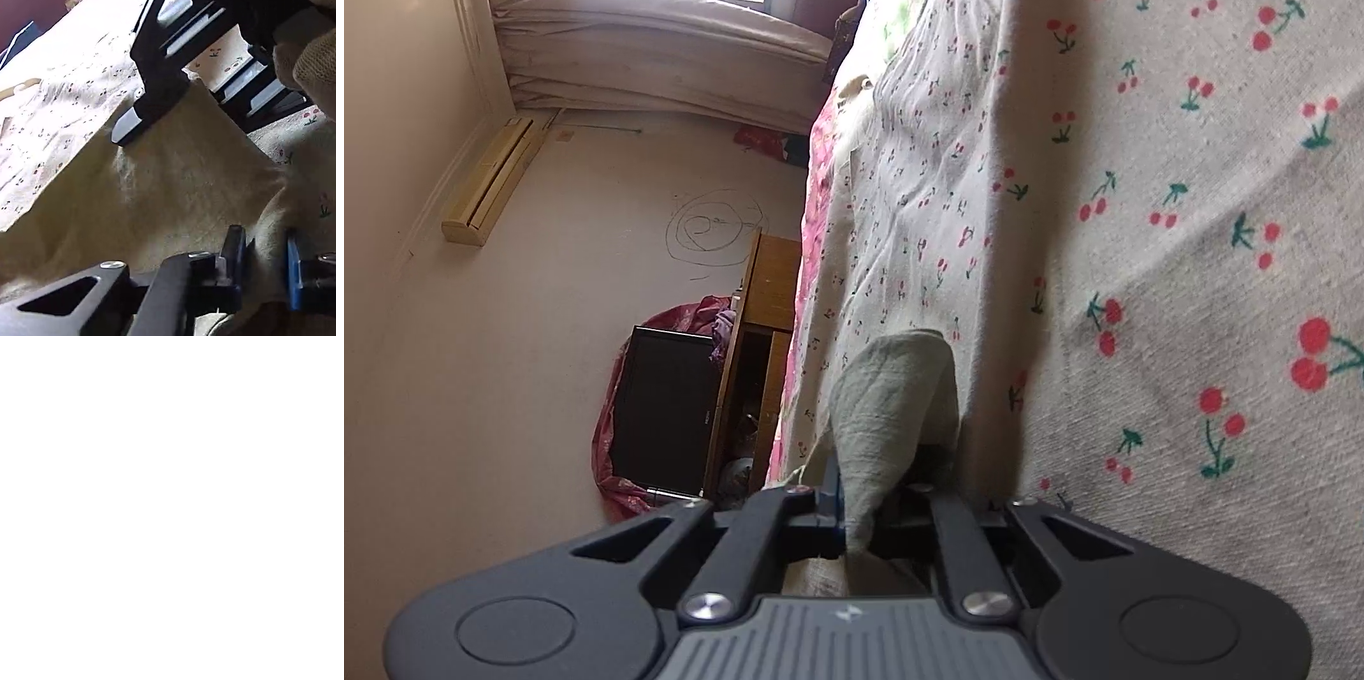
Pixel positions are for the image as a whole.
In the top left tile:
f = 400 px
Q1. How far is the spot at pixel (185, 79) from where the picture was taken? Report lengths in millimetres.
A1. 201

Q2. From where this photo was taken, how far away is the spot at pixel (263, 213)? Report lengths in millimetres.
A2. 161

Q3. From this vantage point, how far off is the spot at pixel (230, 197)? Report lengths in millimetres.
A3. 176

